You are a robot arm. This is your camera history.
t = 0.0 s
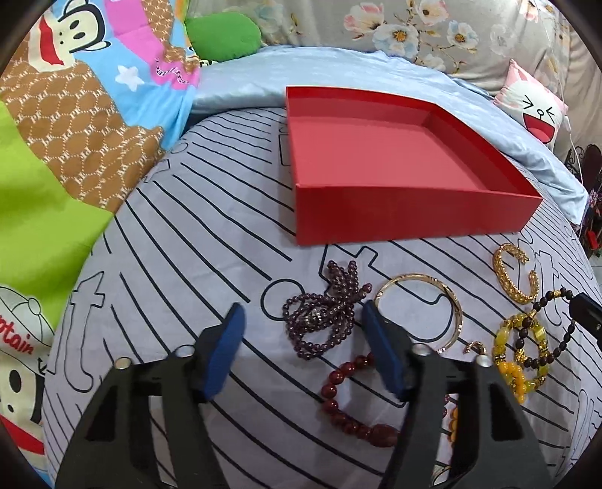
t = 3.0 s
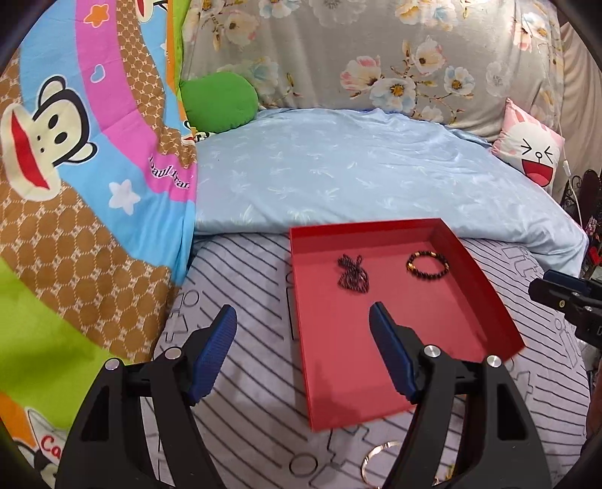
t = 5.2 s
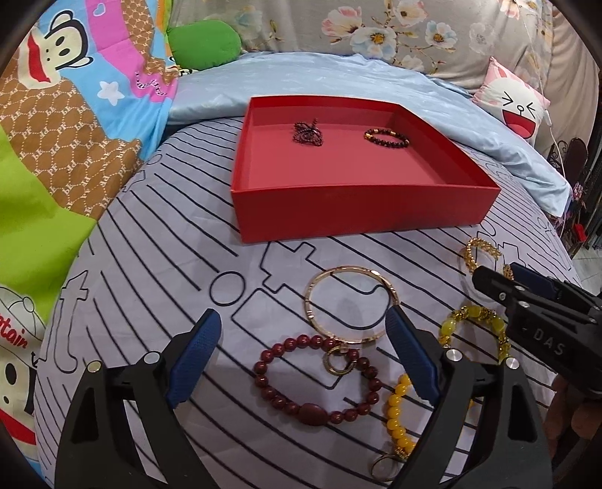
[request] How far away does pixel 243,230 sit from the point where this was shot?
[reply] Its depth is about 158 mm.
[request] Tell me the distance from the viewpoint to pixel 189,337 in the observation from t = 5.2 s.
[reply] Approximately 82 mm.
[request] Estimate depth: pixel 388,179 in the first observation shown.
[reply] 204 mm.
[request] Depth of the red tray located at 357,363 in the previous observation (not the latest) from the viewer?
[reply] The red tray located at 357,363 in the previous observation (not the latest) sits about 211 mm away.
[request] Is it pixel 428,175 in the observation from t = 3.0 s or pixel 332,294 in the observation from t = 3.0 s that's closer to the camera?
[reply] That's pixel 332,294 in the observation from t = 3.0 s.
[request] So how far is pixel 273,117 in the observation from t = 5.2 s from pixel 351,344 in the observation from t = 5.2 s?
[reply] 320 mm
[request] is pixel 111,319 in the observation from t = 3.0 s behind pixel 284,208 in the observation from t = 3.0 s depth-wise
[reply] No.
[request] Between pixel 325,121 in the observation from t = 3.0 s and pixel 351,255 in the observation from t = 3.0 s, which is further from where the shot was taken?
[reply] Pixel 325,121 in the observation from t = 3.0 s, by depth.
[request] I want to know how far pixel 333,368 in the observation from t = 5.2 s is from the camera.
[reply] Maybe 117 mm.
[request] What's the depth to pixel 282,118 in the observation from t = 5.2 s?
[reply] About 314 mm from the camera.
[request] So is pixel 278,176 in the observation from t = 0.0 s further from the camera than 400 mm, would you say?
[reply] No.
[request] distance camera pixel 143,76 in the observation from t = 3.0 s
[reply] 331 mm, roughly.
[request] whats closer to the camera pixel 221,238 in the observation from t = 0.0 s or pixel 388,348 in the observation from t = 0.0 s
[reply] I'd say pixel 388,348 in the observation from t = 0.0 s.
